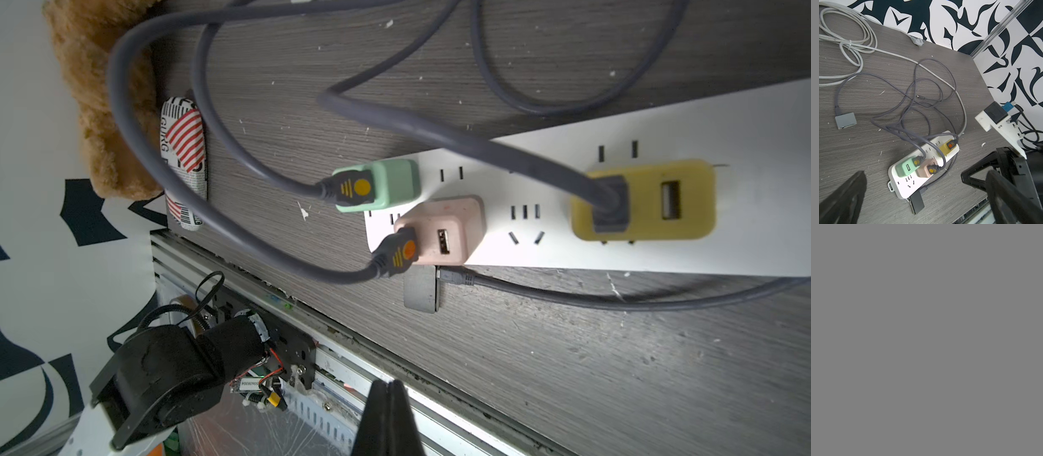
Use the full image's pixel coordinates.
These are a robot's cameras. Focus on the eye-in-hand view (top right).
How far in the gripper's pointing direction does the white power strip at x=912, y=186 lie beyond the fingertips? 119 mm from the fingertips.
